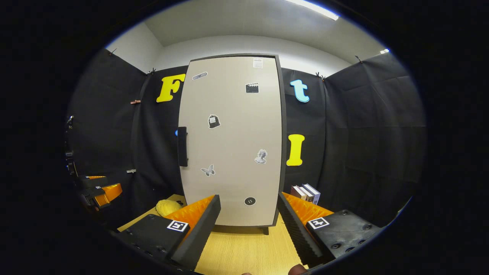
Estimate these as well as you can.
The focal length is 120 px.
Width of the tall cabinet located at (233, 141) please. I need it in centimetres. Roughly 32.2 centimetres.
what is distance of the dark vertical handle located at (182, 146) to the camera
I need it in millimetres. Roughly 358 millimetres.
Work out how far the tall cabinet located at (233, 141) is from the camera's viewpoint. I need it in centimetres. Roughly 37.8 centimetres.
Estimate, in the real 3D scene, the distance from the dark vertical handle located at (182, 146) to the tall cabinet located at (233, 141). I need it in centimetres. Roughly 16.6 centimetres.
